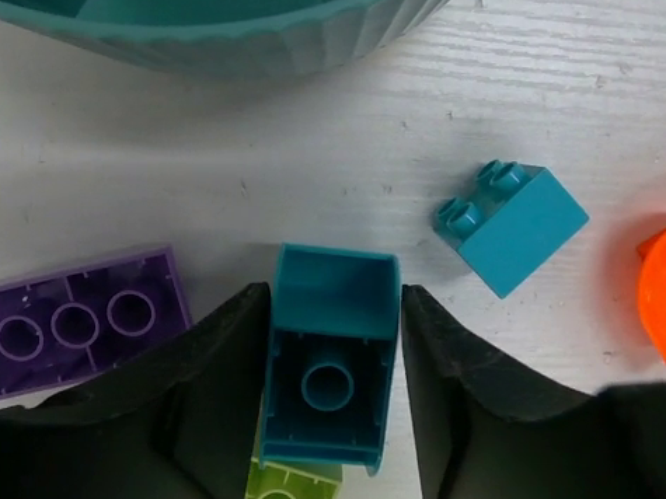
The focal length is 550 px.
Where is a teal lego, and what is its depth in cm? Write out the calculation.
Position in the image: (519, 215)
Edges: (466, 260), (553, 177)
Span in pixels = sqrt((553 - 466)**2 + (260 - 177)**2) = 120 px
Real span ~ 3.1 cm
Distance = focal length * real span / span in pixels = 550 * 3.1 / 120 = 14.2 cm
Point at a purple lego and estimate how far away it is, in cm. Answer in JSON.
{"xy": [55, 330], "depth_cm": 14.9}
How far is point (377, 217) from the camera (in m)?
0.17
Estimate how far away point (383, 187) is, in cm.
16.9
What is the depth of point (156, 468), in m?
0.06
